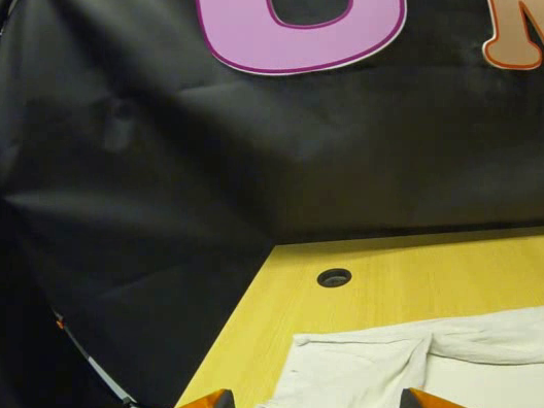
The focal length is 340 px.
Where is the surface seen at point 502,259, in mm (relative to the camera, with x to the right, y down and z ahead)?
(354, 85, 413)

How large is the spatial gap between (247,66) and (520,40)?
1.278 ft

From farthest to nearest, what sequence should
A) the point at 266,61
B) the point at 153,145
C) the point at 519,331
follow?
the point at 153,145
the point at 266,61
the point at 519,331

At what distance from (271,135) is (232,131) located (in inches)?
2.35

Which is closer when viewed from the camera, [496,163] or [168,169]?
[496,163]

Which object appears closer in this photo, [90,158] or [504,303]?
[504,303]

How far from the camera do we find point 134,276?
0.60 metres

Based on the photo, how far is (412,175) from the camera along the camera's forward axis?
467 mm

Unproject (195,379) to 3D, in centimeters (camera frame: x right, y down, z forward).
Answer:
(-9.7, 22.4, 32.4)

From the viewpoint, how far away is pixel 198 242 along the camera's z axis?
595 mm

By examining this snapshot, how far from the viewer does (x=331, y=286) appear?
468 mm

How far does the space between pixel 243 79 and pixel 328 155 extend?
176mm

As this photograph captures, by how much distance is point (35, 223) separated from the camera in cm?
48.8

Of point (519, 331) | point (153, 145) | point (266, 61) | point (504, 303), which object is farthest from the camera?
point (153, 145)

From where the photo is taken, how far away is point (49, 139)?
1.526 feet

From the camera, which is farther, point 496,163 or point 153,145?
point 153,145

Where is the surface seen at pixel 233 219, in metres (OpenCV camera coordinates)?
(-0.070, 0.031, 0.589)

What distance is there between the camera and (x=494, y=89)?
0.36 metres

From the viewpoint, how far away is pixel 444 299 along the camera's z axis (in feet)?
1.20

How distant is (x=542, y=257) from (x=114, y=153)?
28.25 inches

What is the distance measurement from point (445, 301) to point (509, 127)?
30.6 cm

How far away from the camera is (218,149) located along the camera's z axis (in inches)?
19.97

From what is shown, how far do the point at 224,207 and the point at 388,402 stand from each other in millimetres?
440
